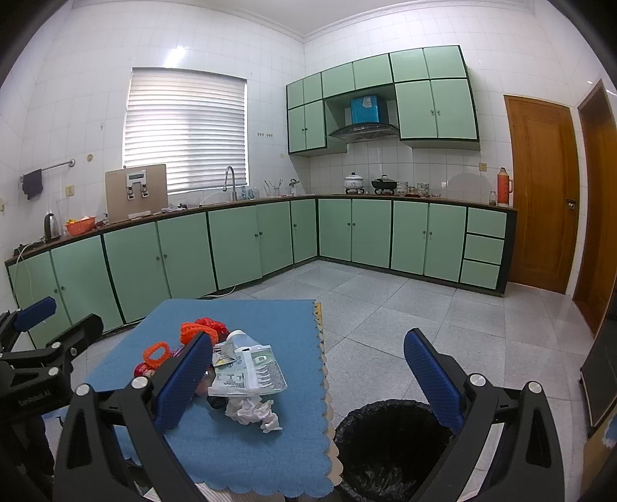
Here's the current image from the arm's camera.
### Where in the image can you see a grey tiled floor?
x=423, y=308

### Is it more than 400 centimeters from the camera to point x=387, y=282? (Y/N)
N

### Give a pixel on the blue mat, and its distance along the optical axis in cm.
x=278, y=324, 61.8 centimeters

